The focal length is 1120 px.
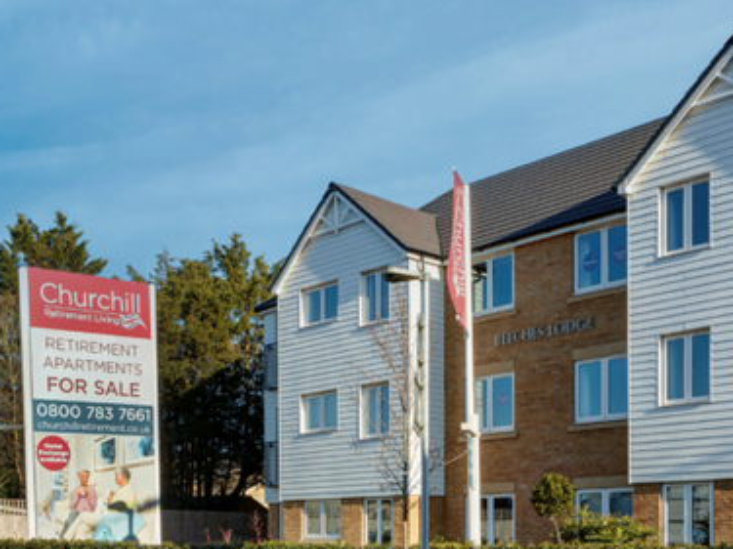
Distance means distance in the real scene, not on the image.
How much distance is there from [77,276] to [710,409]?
535 inches

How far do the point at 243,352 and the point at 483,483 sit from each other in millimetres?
28474

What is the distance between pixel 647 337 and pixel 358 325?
408 inches

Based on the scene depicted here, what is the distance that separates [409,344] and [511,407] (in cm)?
326

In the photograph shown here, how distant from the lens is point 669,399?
77.3ft

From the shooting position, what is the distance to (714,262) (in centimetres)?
2284

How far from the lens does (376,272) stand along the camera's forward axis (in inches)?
1264

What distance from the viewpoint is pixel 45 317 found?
2365 cm

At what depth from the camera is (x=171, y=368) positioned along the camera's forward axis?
172 feet

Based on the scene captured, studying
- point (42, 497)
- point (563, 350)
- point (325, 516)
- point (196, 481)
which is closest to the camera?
point (42, 497)

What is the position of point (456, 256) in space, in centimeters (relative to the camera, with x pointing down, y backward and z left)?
(-29, -1821, -148)

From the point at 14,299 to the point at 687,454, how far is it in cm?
4094

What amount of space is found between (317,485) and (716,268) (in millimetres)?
14932

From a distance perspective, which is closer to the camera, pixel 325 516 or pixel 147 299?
pixel 147 299

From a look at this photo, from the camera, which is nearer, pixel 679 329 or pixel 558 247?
pixel 679 329

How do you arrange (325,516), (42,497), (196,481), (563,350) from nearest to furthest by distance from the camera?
(42,497) < (563,350) < (325,516) < (196,481)

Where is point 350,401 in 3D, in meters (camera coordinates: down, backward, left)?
(3.62, -32.28, 0.39)

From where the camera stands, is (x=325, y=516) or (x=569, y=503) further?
(x=325, y=516)

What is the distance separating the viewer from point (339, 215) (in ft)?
111

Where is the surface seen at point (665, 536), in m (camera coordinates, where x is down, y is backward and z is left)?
(5.51, -22.95, -6.27)

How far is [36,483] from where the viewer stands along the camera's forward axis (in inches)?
907

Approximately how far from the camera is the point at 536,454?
27.4 m

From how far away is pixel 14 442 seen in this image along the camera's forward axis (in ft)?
184
